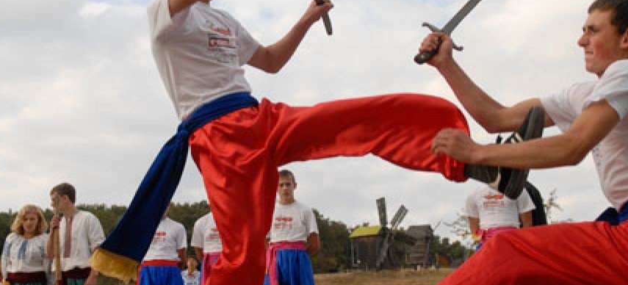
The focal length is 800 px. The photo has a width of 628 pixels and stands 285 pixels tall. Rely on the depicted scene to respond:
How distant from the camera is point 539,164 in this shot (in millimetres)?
2968

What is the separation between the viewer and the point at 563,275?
2991 millimetres

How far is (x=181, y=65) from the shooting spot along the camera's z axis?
165 inches

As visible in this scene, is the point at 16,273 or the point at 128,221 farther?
the point at 16,273

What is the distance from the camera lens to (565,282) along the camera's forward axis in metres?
3.00

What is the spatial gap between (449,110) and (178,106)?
1.47 m

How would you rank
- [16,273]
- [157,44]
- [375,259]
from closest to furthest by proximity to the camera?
1. [157,44]
2. [16,273]
3. [375,259]

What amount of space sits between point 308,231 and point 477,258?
22.5ft

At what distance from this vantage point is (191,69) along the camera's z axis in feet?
13.7

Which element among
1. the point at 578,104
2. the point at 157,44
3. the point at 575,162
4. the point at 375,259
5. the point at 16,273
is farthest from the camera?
the point at 375,259

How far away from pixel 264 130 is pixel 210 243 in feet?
24.9

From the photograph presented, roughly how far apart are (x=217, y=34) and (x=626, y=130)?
214cm

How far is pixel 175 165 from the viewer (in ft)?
14.1

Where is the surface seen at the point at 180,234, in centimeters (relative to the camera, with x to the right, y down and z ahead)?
(-189, 130, 1145)

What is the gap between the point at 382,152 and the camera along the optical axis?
3778 mm

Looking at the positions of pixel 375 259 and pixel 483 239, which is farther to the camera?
pixel 375 259

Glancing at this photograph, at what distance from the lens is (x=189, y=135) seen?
419cm

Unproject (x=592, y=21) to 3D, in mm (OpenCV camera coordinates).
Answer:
(1214, -528, 3429)

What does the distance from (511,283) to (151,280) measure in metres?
8.42

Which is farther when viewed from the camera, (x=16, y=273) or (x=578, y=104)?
(x=16, y=273)

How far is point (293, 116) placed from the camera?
3896 mm

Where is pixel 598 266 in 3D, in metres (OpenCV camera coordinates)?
(1.07, 0.47, 2.95)

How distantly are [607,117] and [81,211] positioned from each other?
24.7 feet
